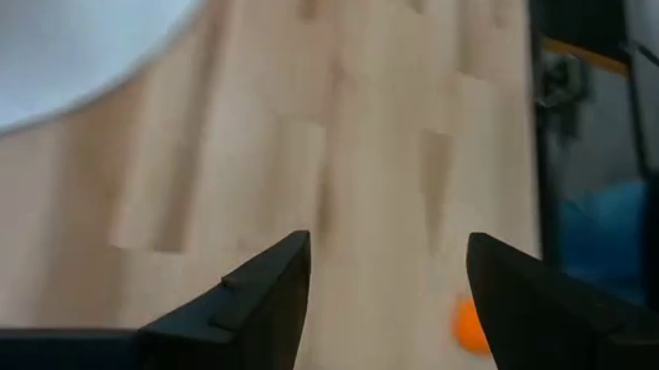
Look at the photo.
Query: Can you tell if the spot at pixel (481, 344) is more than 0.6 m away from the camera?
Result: No.
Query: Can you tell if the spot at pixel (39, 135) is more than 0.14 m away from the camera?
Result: Yes.
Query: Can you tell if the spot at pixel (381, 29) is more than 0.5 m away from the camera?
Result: No.
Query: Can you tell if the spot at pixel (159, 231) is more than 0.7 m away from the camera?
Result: No.
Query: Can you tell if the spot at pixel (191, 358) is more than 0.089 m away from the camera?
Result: No.
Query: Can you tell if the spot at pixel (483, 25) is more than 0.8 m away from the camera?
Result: No.
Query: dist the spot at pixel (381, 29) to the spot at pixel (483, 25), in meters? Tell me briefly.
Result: Between the spot at pixel (381, 29) and the spot at pixel (483, 25), the distance is 0.126 m.
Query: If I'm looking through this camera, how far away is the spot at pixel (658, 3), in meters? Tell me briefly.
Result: The z-distance from the camera to the spot at pixel (658, 3) is 1.905 m.
